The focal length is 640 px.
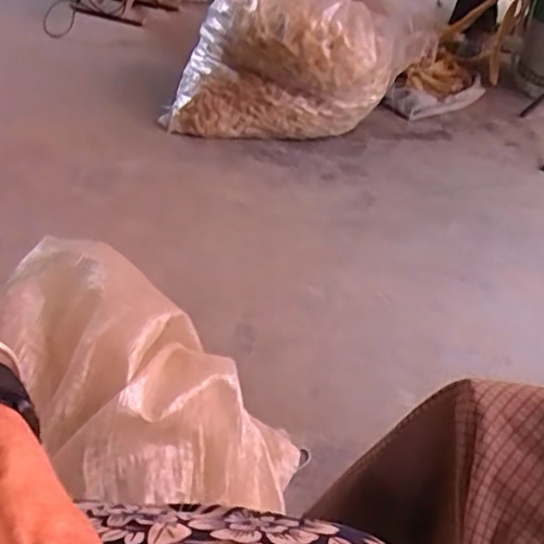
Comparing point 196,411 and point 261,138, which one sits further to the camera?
point 261,138

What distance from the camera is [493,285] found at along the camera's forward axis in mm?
1077

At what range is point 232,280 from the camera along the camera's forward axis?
3.433 ft

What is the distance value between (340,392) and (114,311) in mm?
376

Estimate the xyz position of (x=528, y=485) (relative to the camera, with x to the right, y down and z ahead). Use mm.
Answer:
(126, 105, 326)

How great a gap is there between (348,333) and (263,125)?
2.077 ft

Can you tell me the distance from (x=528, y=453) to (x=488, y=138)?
134.2 cm

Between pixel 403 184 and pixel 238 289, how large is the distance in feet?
1.640

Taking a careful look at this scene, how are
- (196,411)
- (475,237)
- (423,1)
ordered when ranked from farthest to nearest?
(423,1)
(475,237)
(196,411)

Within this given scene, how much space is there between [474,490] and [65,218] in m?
1.029

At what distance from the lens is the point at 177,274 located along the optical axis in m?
1.067

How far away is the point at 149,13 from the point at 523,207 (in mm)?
1617

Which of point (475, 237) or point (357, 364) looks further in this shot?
point (475, 237)

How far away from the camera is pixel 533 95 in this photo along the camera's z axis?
173.8 centimetres

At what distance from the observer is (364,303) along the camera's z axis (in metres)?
1.016

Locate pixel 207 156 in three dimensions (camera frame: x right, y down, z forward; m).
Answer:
(-0.146, -0.259, 1.432)

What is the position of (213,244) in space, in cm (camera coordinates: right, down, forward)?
(-10.3, -4.7, 111.7)

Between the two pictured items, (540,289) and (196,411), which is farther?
(540,289)

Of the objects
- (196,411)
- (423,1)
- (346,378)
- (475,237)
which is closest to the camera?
(196,411)

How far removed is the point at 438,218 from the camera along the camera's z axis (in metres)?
1.224

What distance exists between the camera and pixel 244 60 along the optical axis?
138.9cm

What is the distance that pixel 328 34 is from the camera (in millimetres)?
1300

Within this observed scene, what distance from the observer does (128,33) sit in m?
2.268
